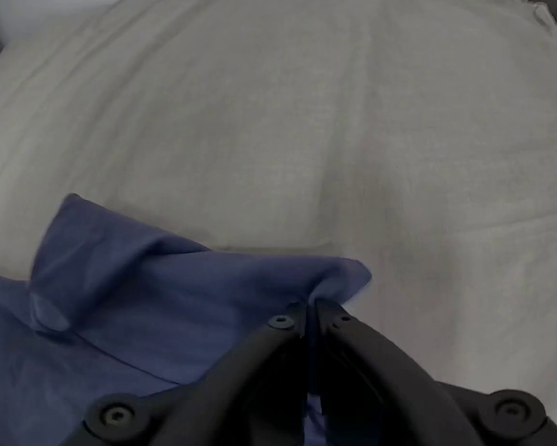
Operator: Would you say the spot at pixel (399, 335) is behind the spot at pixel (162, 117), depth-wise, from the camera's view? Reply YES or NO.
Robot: NO
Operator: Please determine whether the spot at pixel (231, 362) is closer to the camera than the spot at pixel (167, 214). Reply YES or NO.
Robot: YES
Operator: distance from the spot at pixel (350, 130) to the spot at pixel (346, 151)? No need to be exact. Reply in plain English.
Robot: roughly 2 cm
